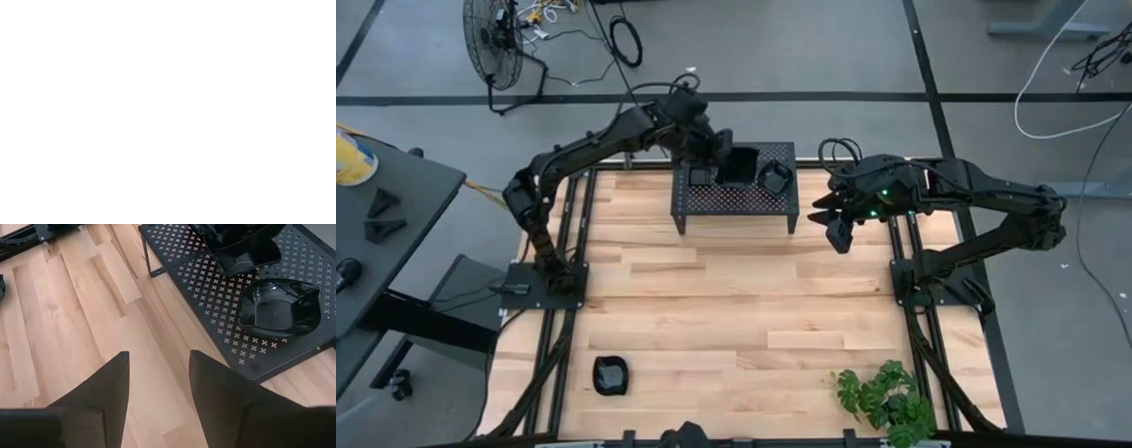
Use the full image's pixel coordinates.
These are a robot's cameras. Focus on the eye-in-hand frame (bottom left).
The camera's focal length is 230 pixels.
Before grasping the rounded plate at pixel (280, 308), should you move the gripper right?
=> yes
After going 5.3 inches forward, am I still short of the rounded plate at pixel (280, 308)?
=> yes
